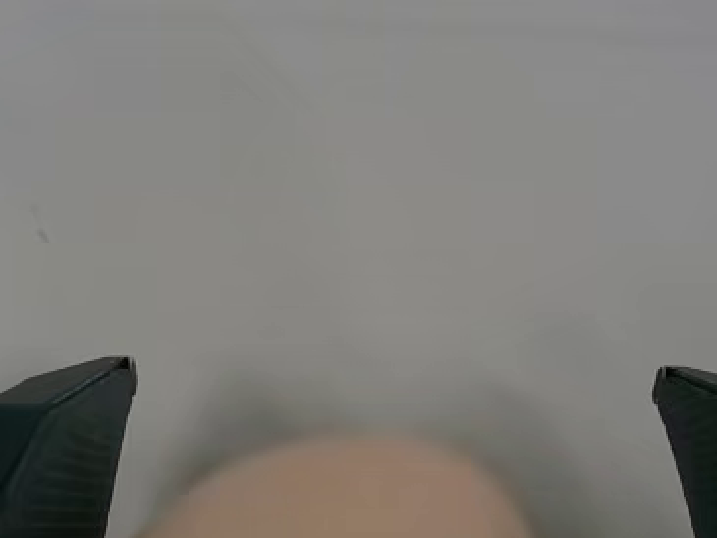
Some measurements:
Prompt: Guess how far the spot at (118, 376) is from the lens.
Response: 0.084 m

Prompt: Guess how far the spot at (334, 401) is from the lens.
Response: 0.118 m

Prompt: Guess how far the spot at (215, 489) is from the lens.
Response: 0.085 m

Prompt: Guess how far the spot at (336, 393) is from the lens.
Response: 0.118 m

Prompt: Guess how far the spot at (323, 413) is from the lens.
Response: 0.116 m

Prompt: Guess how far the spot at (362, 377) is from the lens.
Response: 0.120 m

